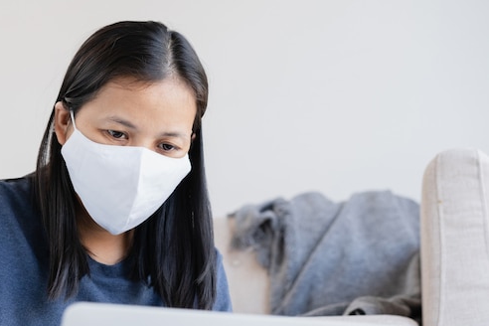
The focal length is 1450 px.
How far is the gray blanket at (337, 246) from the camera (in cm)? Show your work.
Edge pixels: (231, 244), (420, 244)
Actual size ≈ 25.8 cm
Size in pixels = 420 - 231 = 189 px
Depth = focal length * actual size / size in pixels = 1450 * 25.8 / 189 = 197.9 cm
